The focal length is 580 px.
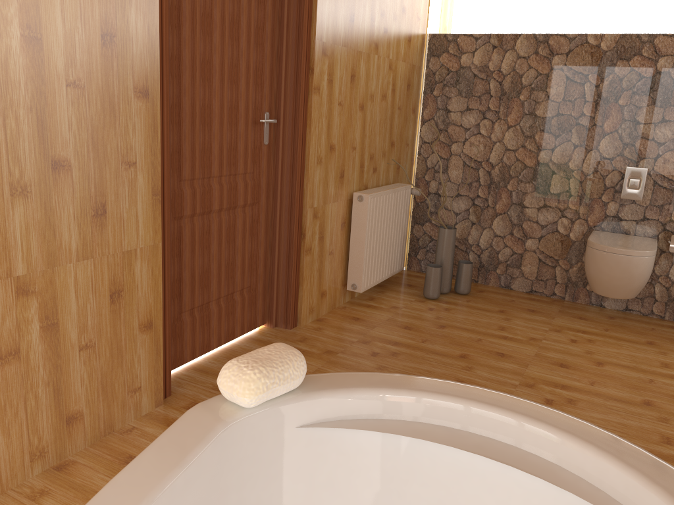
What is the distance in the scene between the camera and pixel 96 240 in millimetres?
1887

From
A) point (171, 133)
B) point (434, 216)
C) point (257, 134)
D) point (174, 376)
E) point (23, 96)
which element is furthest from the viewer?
point (434, 216)

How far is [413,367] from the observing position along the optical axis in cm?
278

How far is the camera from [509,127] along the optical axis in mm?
3908

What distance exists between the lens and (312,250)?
316cm

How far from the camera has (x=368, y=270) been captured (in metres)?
3.57

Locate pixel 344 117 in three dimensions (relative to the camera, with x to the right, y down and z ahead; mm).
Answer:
(42, -747, 3223)

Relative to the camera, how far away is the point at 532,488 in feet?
3.21

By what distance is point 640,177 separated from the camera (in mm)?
3582

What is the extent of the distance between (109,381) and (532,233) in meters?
2.92

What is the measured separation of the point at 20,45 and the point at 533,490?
162 centimetres

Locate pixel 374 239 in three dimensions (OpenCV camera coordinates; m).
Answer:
(0.23, -0.08, 3.57)

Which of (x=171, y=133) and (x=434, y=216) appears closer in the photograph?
(x=171, y=133)

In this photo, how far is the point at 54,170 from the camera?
1.71m

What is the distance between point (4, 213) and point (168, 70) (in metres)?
0.78

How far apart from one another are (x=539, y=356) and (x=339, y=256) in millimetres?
1235

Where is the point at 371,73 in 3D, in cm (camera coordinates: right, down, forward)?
(20, -105, 342)

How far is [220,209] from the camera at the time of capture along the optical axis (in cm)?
266

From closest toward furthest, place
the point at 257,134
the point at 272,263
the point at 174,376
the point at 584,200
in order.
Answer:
the point at 174,376
the point at 257,134
the point at 272,263
the point at 584,200

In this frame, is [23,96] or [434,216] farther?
[434,216]

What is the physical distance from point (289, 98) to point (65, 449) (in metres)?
1.82

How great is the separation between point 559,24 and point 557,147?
76cm

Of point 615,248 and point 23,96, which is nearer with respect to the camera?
point 23,96
